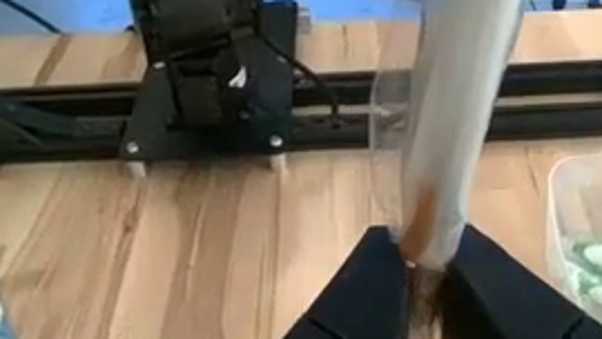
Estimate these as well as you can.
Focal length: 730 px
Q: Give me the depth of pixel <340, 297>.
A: 0.079 meters
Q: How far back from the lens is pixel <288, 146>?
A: 0.556 meters
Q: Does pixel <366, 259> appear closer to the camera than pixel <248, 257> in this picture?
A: yes
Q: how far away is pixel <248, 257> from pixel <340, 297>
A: 0.416 meters
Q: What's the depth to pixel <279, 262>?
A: 0.485 meters
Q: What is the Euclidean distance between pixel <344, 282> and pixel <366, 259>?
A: 0.008 meters
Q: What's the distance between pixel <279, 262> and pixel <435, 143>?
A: 0.411 meters
